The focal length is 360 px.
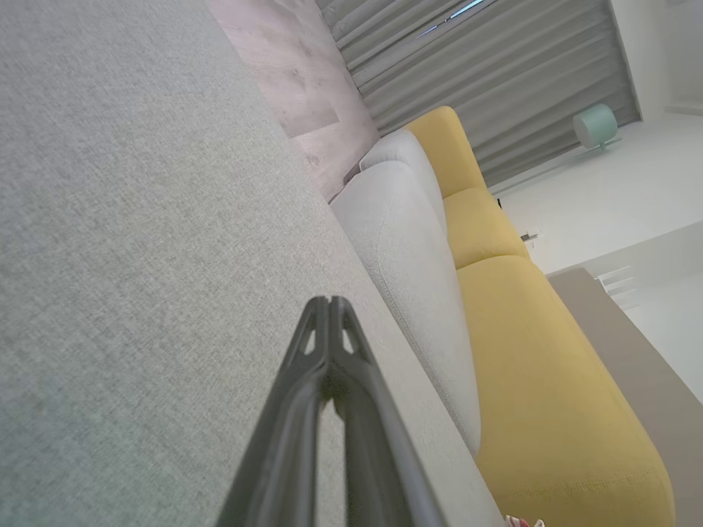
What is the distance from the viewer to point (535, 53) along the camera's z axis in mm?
3097

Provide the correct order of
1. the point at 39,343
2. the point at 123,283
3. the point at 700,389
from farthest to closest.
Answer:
the point at 700,389, the point at 123,283, the point at 39,343

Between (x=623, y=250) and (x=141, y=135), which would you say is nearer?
(x=141, y=135)

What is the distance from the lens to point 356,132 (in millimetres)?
2588

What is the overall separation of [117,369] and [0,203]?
67 millimetres

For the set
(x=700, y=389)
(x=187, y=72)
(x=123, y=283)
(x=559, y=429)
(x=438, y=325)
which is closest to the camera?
(x=123, y=283)

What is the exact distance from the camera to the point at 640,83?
3025 millimetres

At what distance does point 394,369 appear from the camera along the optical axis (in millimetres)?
349

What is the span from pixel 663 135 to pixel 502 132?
1157 millimetres

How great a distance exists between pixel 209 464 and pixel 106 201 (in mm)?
116

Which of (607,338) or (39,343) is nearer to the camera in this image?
(39,343)

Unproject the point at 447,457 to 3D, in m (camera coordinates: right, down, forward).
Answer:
(0.106, 0.214, 0.391)

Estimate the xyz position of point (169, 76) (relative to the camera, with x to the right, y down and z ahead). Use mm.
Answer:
(-113, -117, 217)

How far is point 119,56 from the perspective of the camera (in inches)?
7.23

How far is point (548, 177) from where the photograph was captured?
10.023 ft

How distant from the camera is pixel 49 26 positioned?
0.15m

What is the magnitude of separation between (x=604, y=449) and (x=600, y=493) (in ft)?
0.29

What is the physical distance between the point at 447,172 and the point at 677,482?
7.279ft

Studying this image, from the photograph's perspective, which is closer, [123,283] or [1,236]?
[1,236]

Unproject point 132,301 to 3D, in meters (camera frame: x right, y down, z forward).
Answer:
(-0.087, 0.015, 0.135)

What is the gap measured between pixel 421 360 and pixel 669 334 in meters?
1.52

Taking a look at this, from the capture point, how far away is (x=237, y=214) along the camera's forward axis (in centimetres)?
21.7

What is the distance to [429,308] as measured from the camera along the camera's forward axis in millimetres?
726
